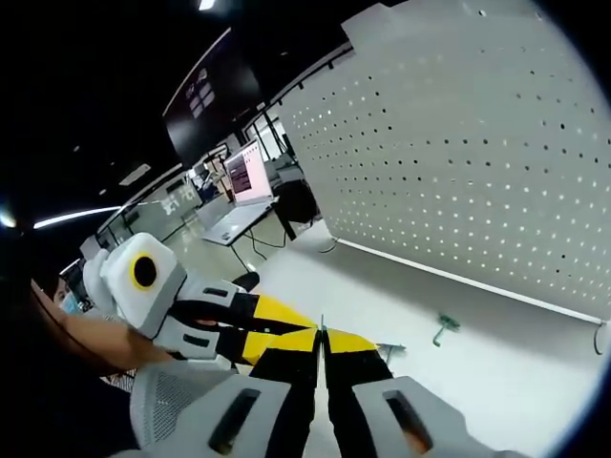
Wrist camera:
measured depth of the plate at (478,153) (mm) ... 160
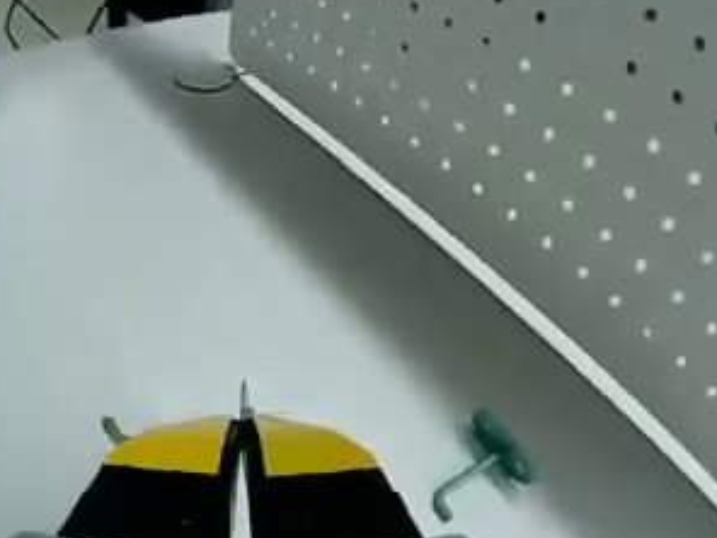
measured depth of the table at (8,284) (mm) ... 221
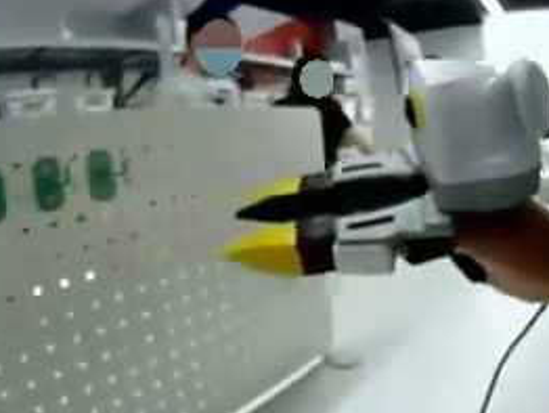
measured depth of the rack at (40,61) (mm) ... 2413
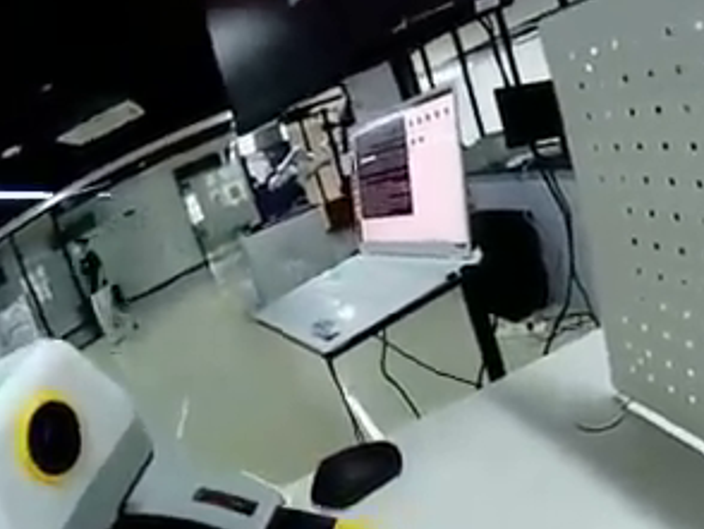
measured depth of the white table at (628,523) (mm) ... 298
